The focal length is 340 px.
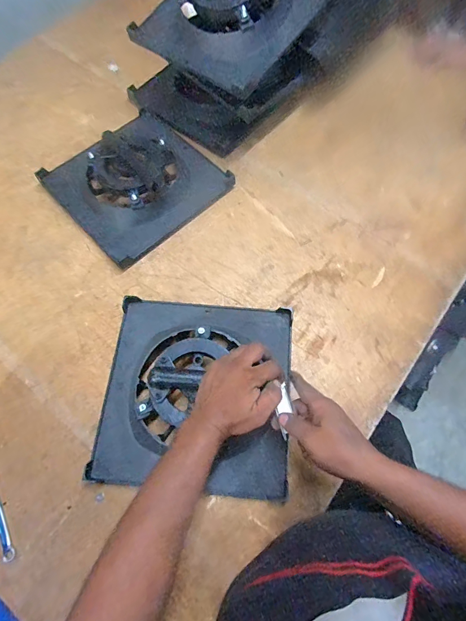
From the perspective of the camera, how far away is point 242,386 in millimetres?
418

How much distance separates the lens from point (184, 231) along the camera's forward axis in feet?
2.259

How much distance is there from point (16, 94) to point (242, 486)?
37.40 inches

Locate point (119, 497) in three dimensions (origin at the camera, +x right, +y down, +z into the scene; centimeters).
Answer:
(-16.9, 28.0, 51.2)

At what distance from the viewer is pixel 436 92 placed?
2.542 ft

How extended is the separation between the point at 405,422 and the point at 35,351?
4.206 feet

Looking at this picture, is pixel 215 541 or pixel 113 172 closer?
pixel 215 541

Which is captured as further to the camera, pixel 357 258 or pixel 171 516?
pixel 357 258

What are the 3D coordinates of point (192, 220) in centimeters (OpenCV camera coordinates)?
(-8.3, -18.3, 69.8)

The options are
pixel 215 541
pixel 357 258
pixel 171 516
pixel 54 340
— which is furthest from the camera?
pixel 357 258

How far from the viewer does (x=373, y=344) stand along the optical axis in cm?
59.6

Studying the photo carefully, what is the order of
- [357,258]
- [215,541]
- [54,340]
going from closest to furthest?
[215,541], [54,340], [357,258]

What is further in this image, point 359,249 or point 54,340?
point 359,249

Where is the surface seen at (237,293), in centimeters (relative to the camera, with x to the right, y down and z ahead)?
(0.9, -3.1, 63.6)

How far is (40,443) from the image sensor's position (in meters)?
0.544

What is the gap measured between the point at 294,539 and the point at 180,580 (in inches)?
8.07

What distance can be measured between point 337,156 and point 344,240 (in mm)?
211

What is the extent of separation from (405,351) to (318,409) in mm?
272

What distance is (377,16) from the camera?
76.6 centimetres

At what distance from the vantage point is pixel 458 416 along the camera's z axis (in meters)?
1.335

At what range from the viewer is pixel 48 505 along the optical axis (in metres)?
0.514

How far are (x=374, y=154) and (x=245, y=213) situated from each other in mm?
312

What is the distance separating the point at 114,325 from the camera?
24.27 inches
